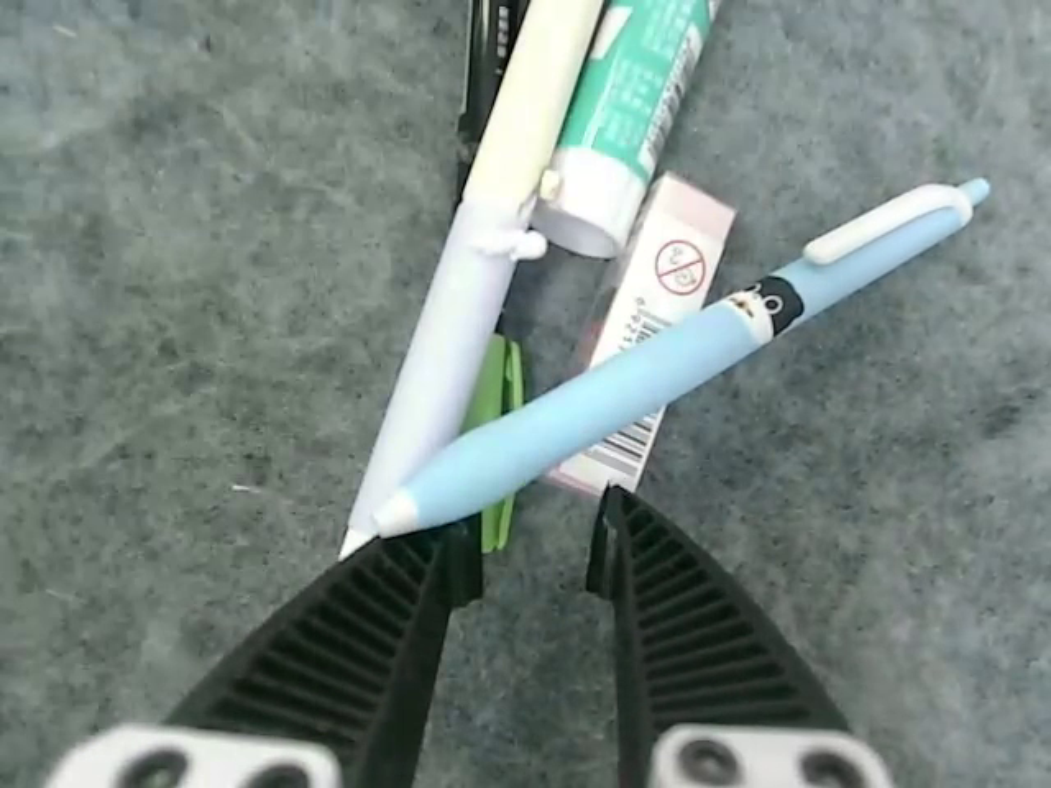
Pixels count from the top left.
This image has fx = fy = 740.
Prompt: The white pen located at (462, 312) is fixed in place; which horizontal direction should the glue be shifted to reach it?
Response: left

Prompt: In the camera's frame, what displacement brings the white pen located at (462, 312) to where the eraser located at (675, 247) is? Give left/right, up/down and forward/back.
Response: 0.036 m to the right, 0.013 m up, 0.012 m forward

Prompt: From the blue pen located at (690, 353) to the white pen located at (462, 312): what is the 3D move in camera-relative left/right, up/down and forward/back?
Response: 0.037 m to the left, 0.006 m up, 0.004 m back

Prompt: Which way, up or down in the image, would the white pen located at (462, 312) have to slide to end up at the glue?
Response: up

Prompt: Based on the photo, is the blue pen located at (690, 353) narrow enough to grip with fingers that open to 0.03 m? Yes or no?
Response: yes

